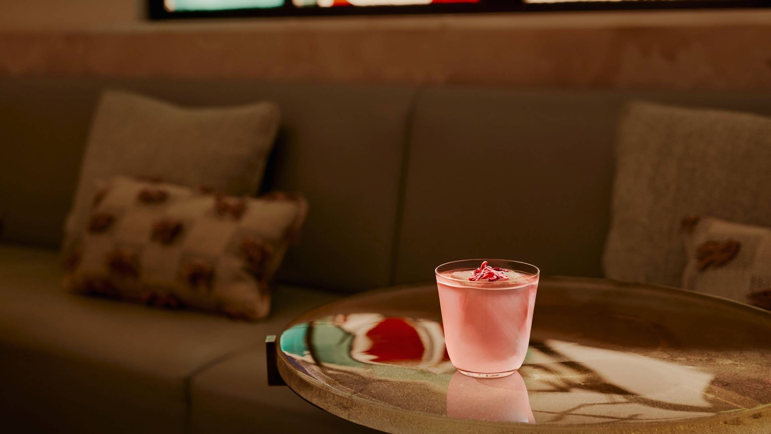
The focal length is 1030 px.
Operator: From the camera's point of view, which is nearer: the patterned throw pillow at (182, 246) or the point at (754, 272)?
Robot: The point at (754, 272).
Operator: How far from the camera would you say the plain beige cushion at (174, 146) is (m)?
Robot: Roughly 2.34 meters.
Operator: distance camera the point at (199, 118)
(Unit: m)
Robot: Roughly 2.37 meters.
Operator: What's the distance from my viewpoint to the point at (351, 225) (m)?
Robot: Roughly 2.28 meters.
